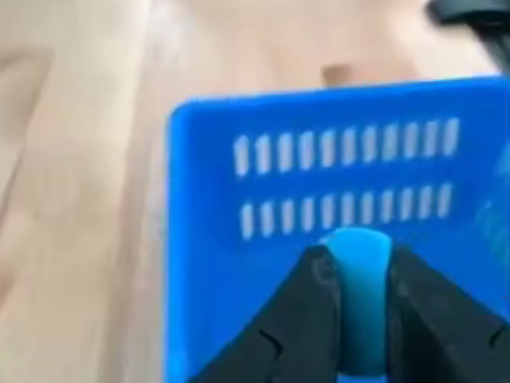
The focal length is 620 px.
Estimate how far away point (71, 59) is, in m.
0.322
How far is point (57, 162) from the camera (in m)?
0.256
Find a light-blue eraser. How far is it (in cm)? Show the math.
Position in the image: (359, 247)
Edge pixels: (357, 228), (357, 376)
Span in the image = 376 − 228 = 148 px
Physical span ≈ 2.5 cm
Distance = focal length × physical span ÷ span in the image = 620 × 2.5 ÷ 148 = 10.5 cm
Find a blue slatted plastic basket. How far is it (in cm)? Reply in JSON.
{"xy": [431, 162], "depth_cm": 20.7}
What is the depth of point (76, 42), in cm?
33.7
